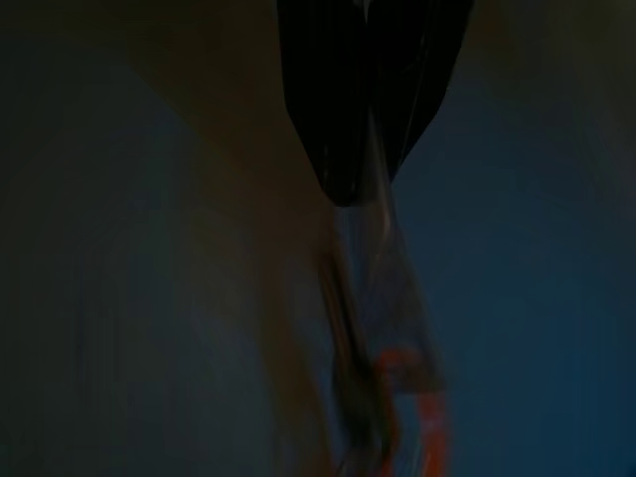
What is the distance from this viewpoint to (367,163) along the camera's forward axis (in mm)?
82

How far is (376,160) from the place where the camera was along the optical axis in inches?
3.20

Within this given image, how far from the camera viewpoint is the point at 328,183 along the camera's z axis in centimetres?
8.7
